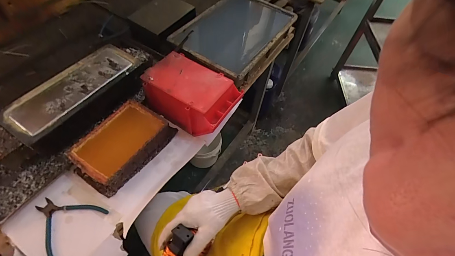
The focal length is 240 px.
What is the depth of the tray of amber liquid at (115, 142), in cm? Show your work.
Opposite edges: (83, 180), (155, 113)
Real size ≈ 24.2 cm
Apparent size = √((155 - 83)² + (180 - 113)²) = 98 px
Distance = focal length · real size / apparent size = 240 · 24.2 / 98 = 59.3 cm
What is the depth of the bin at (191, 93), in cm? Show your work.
Opposite edges: (147, 69), (224, 118)
Real size ≈ 24.7 cm
Apparent size = √((224 - 147)² + (118 - 69)²) = 91 px
Distance = focal length · real size / apparent size = 240 · 24.7 / 91 = 65.1 cm
